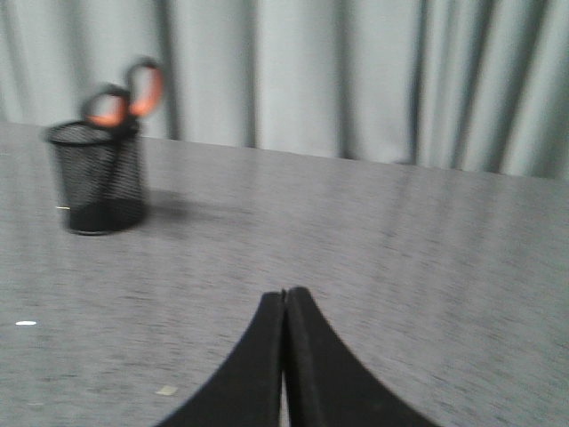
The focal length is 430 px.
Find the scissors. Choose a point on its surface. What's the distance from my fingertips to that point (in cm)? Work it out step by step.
Where the fingertips would meet: pixel (290, 322), depth ≈ 11.7 cm
Scissors: pixel (127, 107), depth ≈ 37.7 cm
Ahead = object depth - fingertip depth = 37.7 - 11.7 = 26.0 cm
Right of the fingertips ≈ -13.9 cm
Down from the fingertips ≈ -11.5 cm
Total distance = √(ahead² + right² + down²) = √(26.0² + (-13.9)² + (-11.5)²) = 31.6 cm
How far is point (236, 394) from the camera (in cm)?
6.9
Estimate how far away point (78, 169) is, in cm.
38.6
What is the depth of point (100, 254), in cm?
39.6
